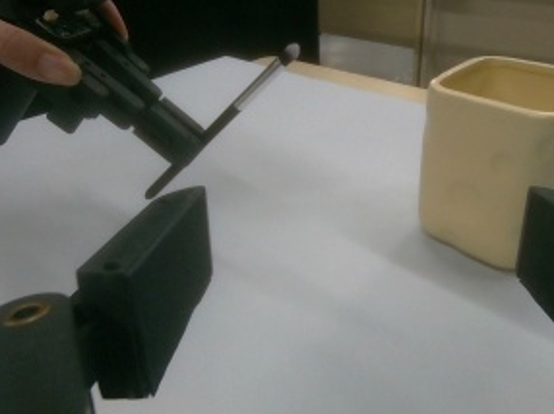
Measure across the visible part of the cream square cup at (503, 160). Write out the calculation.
Actual size: about 13.3 cm
Endpoints: (486, 261), (521, 61)
Apparent size = sqrt((521 - 486)^2 + (261 - 61)^2) = 203 px
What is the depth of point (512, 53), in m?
1.546
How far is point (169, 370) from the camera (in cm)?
22.4
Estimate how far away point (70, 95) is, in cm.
23.0
